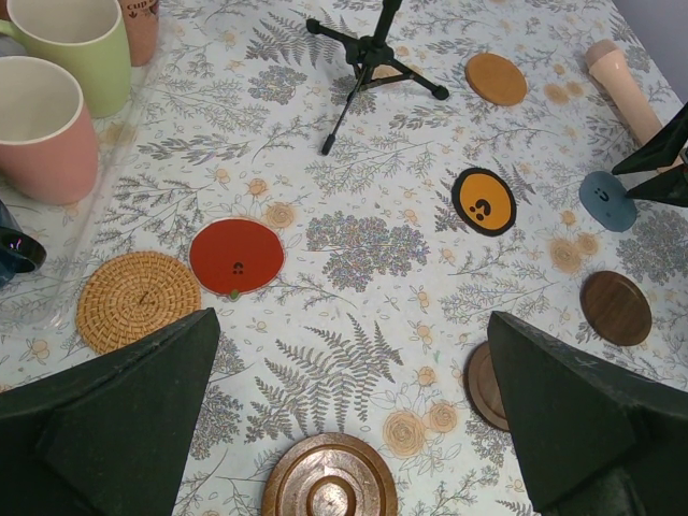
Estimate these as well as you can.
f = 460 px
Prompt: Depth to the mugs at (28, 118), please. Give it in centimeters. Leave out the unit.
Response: 39.2

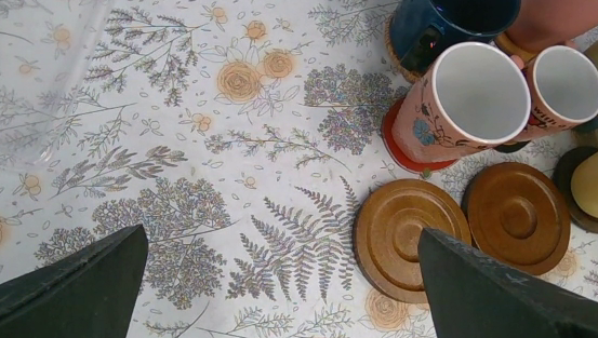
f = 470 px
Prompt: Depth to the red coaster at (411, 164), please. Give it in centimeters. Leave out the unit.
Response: 43.4

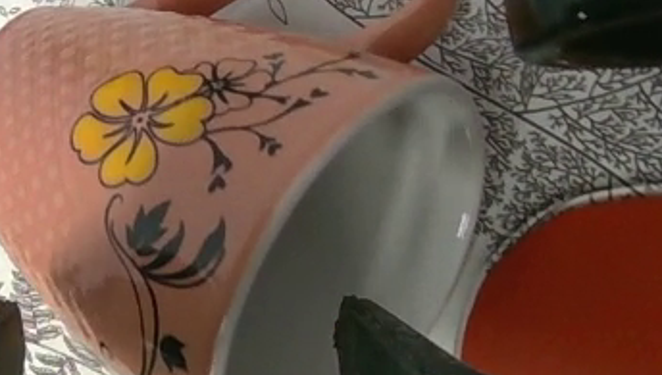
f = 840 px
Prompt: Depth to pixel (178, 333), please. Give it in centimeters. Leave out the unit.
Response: 12.6

